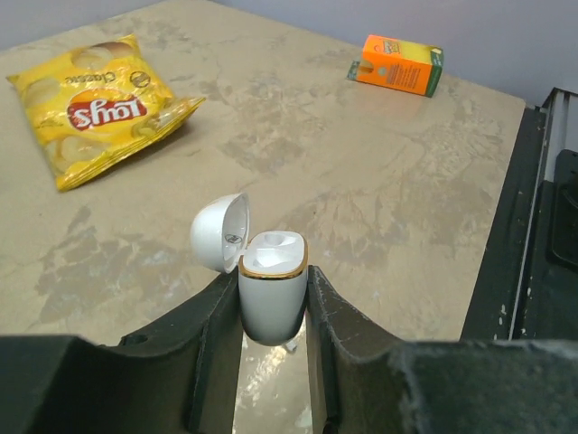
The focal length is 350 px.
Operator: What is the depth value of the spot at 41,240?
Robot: 29.6 centimetres
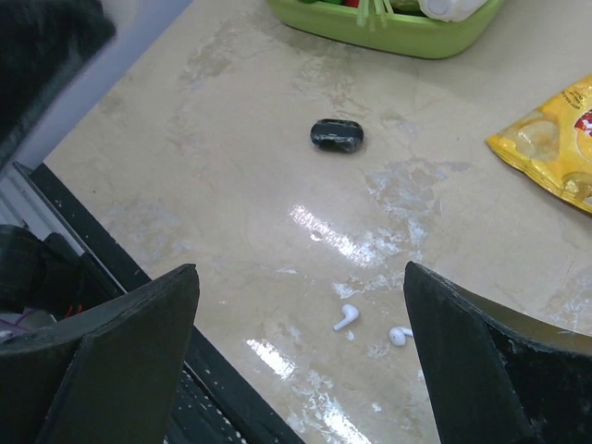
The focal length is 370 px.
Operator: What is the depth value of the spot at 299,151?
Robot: 47.3 centimetres
